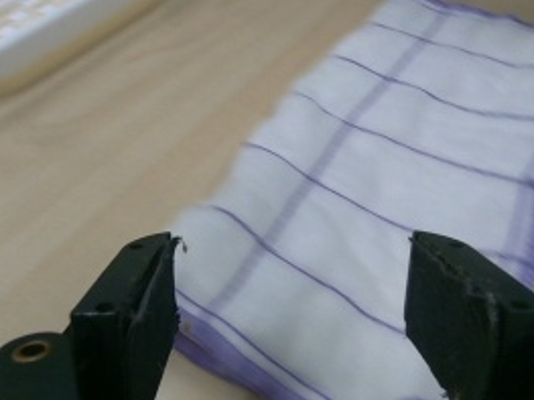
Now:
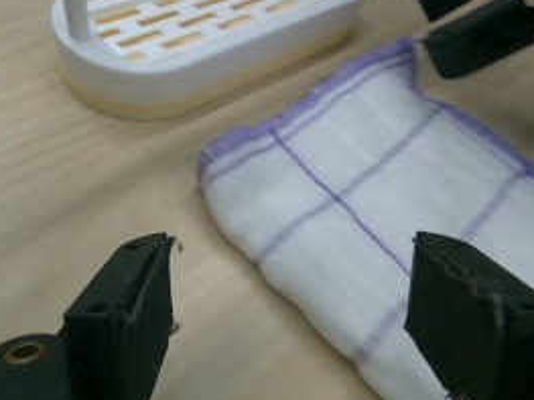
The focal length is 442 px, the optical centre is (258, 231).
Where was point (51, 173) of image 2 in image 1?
out of view
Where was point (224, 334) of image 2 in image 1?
[62, 204]
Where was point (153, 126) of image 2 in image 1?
[4, 99]
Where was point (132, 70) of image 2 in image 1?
out of view
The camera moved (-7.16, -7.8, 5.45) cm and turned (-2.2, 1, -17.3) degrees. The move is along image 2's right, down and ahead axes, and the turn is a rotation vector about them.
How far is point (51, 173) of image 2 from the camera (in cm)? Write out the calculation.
Same point in image 1: out of view, so can't triangulate
Depth ≈ 15.9 cm
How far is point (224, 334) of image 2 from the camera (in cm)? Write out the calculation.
Same point in image 1: (62, 204)
Lens distortion: small
Without the rotation = (62, 204) rotated by (2.2, -1, 17.3) degrees = (71, 128)
Disparity in y = 128 - 334 = -206 px
Pixels from centre = 128 - 231 = -103 px
Depth = (focal length * move down - pixels from centre * move ahead) / disparity = (442 * (-7.8) - (-103) * 5.45) / (-206) = (-3447.6 - (-561.35)) / (-206) = -2886.25 / (-206) = 14.0 cm
